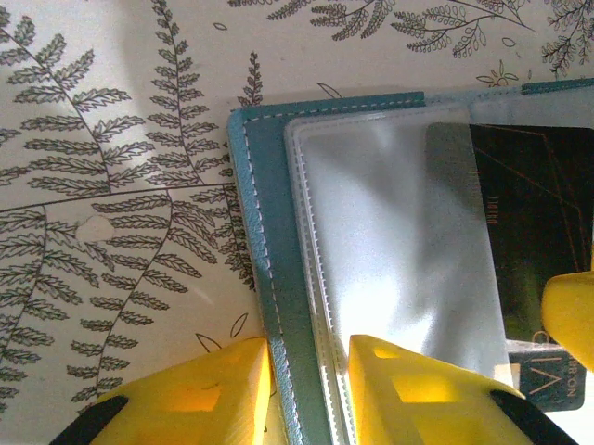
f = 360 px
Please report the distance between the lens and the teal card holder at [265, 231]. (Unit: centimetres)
Estimated at 9 cm.
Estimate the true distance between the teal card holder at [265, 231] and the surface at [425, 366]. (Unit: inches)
roughly 2 in
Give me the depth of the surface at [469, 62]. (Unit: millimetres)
The depth is 120 mm.
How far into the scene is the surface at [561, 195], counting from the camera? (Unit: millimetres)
102 mm or so.
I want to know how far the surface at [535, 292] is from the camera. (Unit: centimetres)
The camera is 11 cm from the surface at [535, 292].
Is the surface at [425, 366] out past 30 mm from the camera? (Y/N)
Y.
